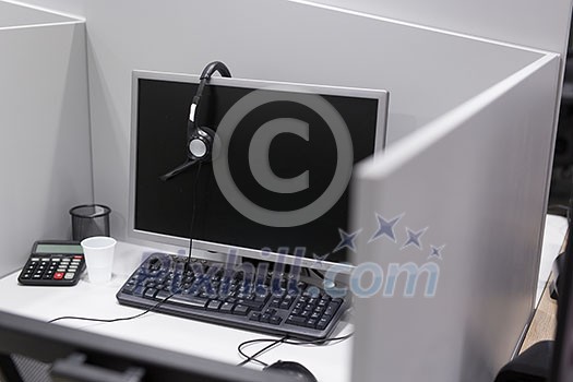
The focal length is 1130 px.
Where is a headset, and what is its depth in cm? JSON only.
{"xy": [197, 131], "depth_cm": 213.9}
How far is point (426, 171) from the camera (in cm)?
139.9
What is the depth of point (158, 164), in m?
2.22
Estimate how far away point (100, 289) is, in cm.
221.8
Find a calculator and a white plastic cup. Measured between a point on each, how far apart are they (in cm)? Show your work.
Calculator: pixel (54, 264), depth ~ 227.0 cm
White plastic cup: pixel (98, 258), depth ~ 222.5 cm
Difference across the image ~ 9.8 cm
Depth difference = 227.0 - 222.5 = 4.5 cm
Straight-line distance = sqrt(difference across the image**2 + depth difference**2) = sqrt(9.8**2 + 4.5**2) = 10.8 cm
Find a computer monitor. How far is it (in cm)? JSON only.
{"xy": [251, 165], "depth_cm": 213.8}
